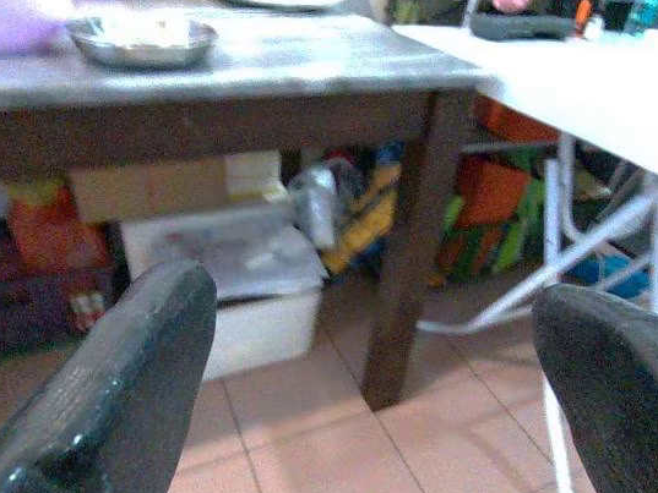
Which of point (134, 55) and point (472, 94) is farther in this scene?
point (472, 94)

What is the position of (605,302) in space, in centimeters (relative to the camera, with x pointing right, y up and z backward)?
(4.7, -1.0, -8.2)

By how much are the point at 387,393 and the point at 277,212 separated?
45.8 cm

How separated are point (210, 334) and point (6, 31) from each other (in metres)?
0.525

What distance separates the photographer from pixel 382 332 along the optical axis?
36.39 inches

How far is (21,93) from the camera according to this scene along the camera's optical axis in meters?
0.437

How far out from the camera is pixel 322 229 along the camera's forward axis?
3.636 ft

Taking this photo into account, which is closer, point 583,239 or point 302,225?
point 583,239

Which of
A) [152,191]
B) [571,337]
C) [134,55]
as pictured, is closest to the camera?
[571,337]

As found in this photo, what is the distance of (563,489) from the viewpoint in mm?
844

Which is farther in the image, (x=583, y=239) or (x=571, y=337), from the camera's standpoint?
(x=583, y=239)

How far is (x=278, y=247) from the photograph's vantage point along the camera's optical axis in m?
1.020

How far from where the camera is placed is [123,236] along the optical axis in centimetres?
101.7

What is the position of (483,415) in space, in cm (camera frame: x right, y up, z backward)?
(32.6, -35.7, -102.2)

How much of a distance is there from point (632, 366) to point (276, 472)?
0.926 meters

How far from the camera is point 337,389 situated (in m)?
1.054

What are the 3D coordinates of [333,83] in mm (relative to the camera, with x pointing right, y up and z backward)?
(6, 178, -546)

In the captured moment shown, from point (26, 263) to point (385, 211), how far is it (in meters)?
0.744

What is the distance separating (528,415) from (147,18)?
0.993 m

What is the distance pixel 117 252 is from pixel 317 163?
0.497 metres

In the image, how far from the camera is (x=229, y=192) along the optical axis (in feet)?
3.791

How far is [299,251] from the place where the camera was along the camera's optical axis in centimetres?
102.5

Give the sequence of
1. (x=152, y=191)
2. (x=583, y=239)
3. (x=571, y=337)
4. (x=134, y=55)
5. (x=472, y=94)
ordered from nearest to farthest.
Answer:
(x=571, y=337) < (x=134, y=55) < (x=472, y=94) < (x=583, y=239) < (x=152, y=191)
